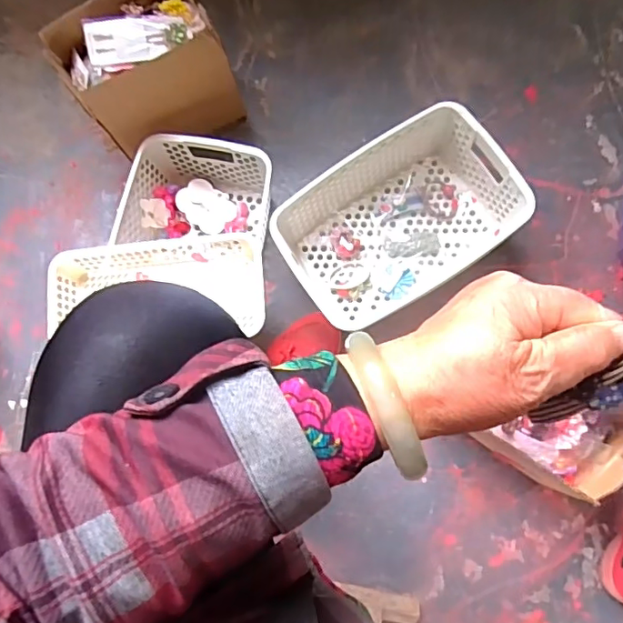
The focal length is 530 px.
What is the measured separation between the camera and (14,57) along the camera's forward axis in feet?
2.908

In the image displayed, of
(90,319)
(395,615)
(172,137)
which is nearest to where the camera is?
(90,319)

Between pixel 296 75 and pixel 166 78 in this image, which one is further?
pixel 296 75

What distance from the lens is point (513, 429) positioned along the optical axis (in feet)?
1.900

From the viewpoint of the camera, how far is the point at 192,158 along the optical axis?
77.2cm

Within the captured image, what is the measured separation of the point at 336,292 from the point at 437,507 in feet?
1.063

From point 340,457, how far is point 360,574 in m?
0.537

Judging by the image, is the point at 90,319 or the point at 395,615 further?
the point at 395,615

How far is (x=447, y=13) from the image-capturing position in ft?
2.810

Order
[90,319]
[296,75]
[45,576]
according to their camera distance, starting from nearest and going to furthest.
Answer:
[45,576], [90,319], [296,75]

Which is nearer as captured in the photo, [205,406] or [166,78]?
[205,406]

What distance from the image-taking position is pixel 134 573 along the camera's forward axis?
8.62 inches

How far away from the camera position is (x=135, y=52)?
684mm

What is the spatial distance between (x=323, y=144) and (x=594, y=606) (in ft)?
2.419

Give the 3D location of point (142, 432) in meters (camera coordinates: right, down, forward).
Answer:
(-0.075, 0.054, 0.231)

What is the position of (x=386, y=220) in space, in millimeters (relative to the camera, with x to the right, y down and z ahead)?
(108, -129, 771)

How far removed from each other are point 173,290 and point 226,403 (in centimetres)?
12.5

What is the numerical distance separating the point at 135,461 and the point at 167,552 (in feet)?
0.134

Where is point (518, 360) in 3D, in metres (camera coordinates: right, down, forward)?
(0.087, 0.021, 0.222)

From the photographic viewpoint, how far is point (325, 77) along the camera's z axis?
842mm

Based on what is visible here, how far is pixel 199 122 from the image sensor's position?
772 mm

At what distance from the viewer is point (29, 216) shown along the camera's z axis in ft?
2.733

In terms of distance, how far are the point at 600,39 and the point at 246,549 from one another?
919 millimetres
